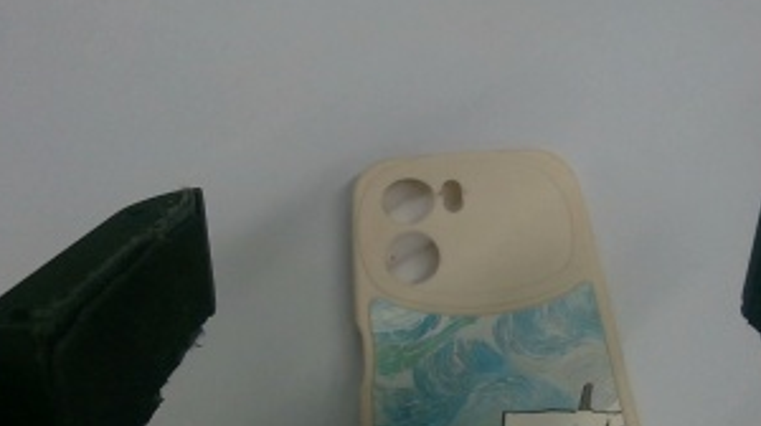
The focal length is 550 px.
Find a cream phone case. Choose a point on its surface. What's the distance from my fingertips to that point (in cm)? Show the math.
Where the fingertips would meet: at (475, 209), depth ≈ 11.4 cm
Cream phone case: at (488, 297), depth ≈ 17.8 cm
Forward = object depth − fingertip depth = 17.8 − 11.4 = 6.4 cm
Right of the fingertips ≈ 1.0 cm
Down from the fingertips ≈ 3.3 cm
Straight-line distance = √(forward² + right² + down²) = √(6.4² + 1.0² + 3.3²) = 7.3 cm
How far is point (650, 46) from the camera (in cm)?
24.7
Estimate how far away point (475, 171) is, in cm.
20.1
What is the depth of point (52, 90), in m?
0.23
